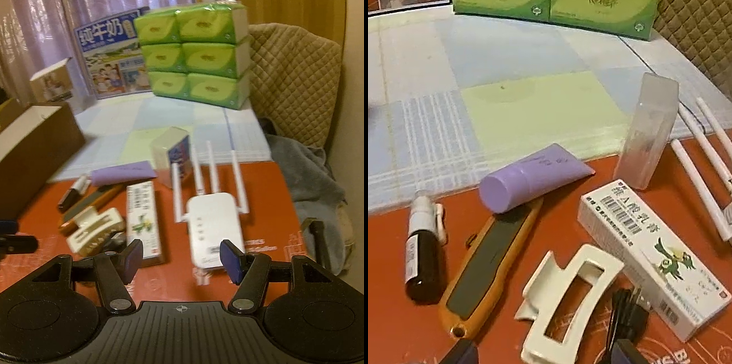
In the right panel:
Input: open gripper how much for the long white carton @ (654,259)? (in inches) Number only.
Output: 1.8
Input: open gripper how much for the purple tube @ (534,178)? (in inches) Number only.
Output: 1.2
Input: Can you tell how far the purple tube @ (534,178) is from the camera? (in inches) Number only.
Output: 11.8
Input: From the camera, how far is the orange-edged utility knife @ (488,276)? (in inches) Number only.
Output: 10.8
Input: Compute the depth of the long white carton @ (654,259) in camera coordinates. (in inches) Number only.
Output: 11.0
